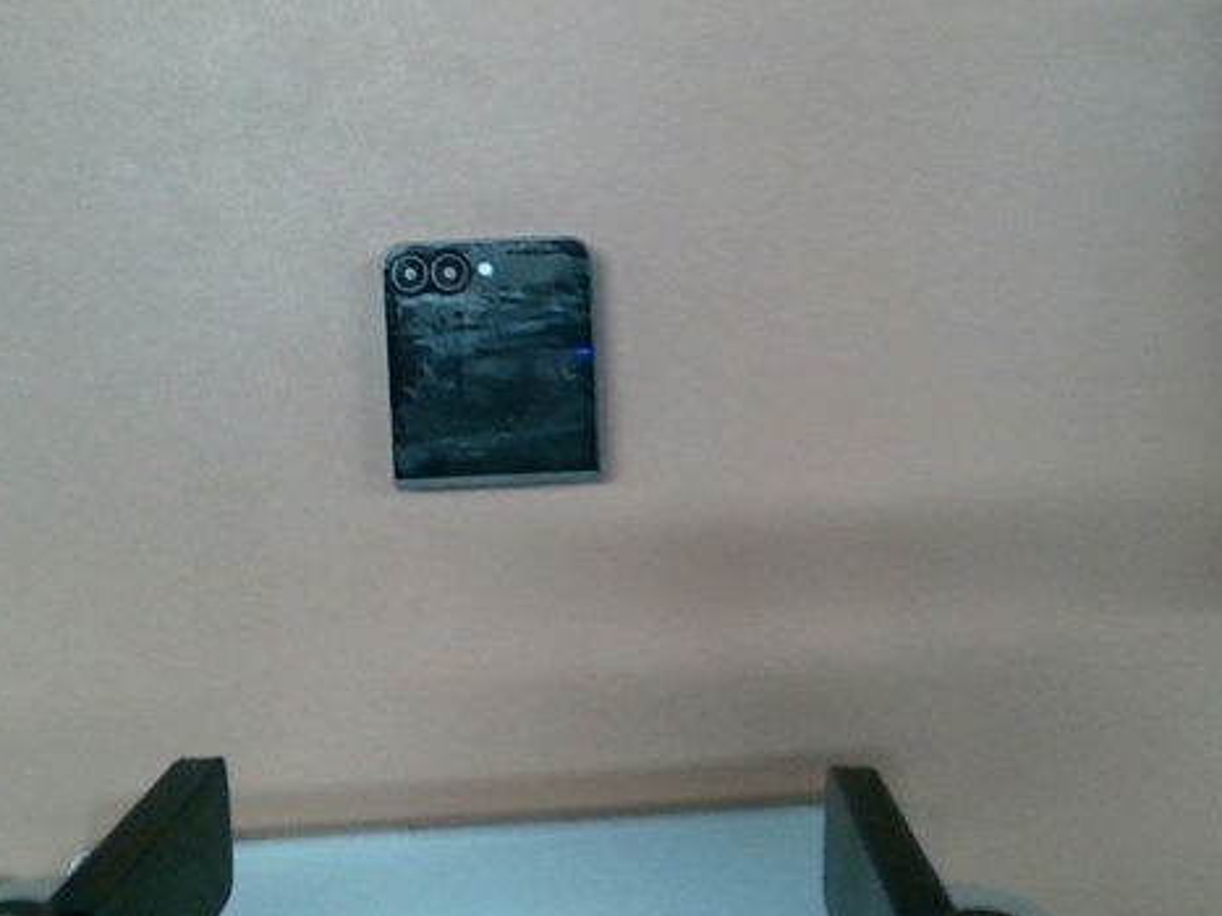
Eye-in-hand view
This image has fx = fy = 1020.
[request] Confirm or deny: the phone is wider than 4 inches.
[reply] no
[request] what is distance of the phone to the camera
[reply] The phone sits about 14 inches away.
